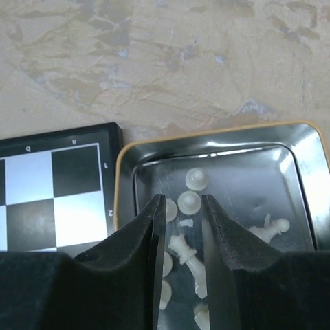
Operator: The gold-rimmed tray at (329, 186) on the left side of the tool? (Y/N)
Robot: N
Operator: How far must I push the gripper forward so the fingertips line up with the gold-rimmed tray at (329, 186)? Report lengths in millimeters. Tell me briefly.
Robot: 11 millimetres.
